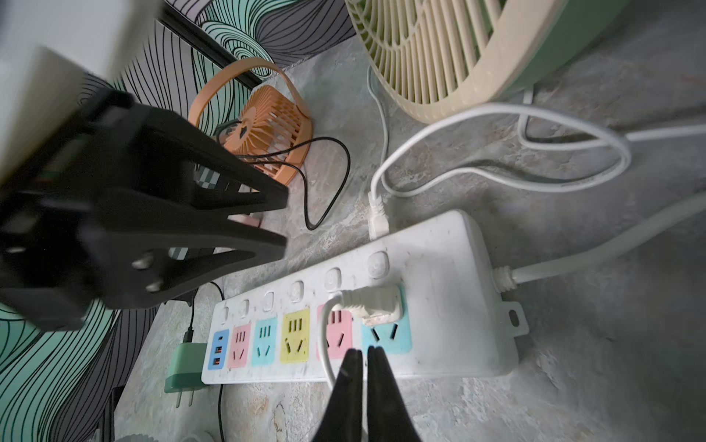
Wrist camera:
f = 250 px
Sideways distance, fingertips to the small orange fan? 10.9 cm to the left
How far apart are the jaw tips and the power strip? 5.1 cm
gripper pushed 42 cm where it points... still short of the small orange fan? No
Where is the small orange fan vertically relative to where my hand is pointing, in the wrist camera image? 4.4 cm up
